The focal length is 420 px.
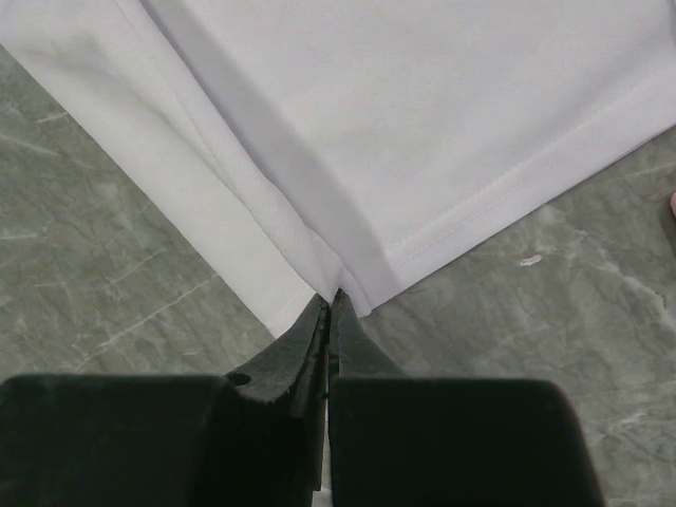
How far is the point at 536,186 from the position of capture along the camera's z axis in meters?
0.163

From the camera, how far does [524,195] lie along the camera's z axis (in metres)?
0.165

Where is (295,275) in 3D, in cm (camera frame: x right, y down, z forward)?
(-2.2, 1.0, 17.8)

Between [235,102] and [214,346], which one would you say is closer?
[235,102]

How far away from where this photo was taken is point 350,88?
0.159m

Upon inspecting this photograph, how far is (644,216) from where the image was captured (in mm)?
163

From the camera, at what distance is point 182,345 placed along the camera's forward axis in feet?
0.648

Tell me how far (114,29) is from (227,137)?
0.057m

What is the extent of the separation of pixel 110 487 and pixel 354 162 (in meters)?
0.148

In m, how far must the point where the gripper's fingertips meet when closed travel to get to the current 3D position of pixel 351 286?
0.027

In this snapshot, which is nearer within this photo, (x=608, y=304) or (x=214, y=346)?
(x=608, y=304)

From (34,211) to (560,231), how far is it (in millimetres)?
229

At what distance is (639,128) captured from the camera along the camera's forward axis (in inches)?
6.08

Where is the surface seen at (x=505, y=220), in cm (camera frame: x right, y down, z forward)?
(6.4, -1.3, 16.8)

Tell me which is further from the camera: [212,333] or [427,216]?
[212,333]

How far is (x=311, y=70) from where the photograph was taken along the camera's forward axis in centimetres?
15.8

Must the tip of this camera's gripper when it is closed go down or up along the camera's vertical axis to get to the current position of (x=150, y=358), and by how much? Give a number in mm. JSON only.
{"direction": "down", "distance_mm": 34}

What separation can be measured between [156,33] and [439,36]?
4.24 inches

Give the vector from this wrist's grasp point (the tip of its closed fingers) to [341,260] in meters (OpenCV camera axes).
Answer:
(0.003, -0.015, 0.028)

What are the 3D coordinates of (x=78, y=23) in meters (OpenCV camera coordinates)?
(-0.101, -0.086, 0.155)

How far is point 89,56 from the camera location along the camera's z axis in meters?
0.159

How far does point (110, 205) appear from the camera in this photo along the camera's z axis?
181 millimetres

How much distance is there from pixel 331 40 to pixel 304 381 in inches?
5.13

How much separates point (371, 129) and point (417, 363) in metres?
0.105

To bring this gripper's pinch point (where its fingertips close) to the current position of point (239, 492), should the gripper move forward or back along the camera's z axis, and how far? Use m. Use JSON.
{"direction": "back", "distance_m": 0.109}
